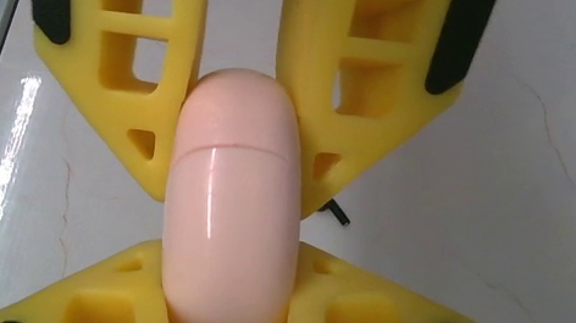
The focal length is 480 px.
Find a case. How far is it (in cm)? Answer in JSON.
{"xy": [233, 233], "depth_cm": 6.4}
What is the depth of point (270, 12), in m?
0.376
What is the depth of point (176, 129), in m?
0.077
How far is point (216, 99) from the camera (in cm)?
7.2
